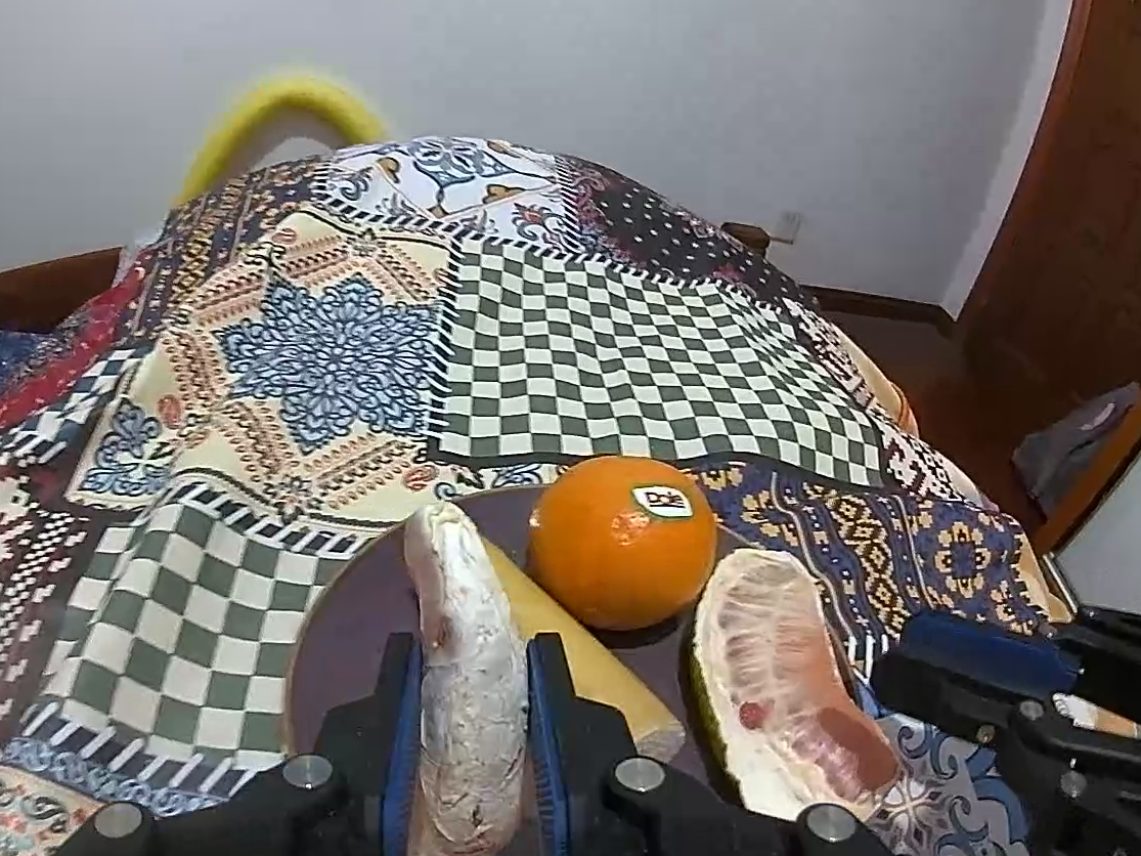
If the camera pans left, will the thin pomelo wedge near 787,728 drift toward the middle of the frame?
no
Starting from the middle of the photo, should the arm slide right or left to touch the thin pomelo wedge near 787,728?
right
